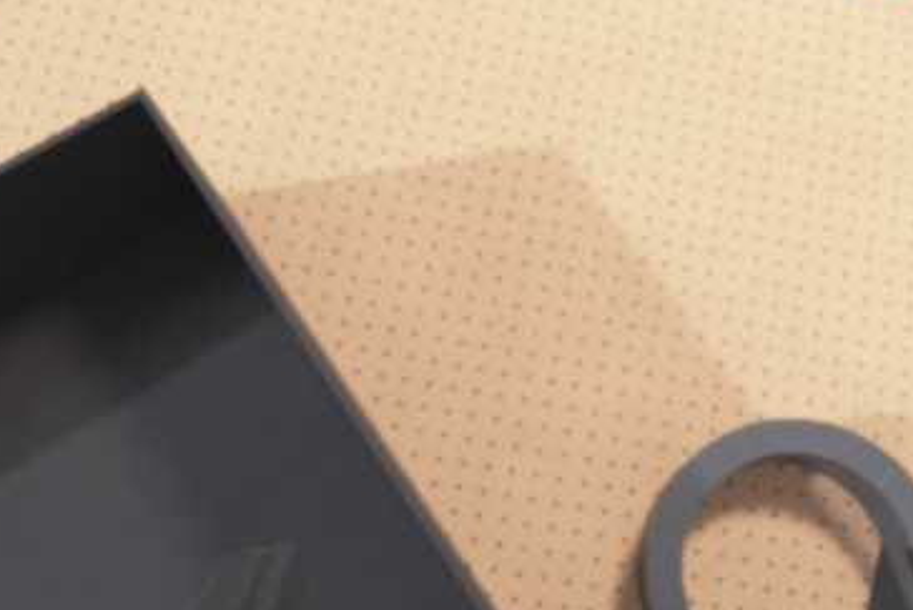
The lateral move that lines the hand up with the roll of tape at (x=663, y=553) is 2.5 centimeters to the right.
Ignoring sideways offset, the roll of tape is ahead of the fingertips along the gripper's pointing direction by 14.7 centimeters.
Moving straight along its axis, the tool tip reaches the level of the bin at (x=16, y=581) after 14.4 centimeters.
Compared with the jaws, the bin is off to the left.
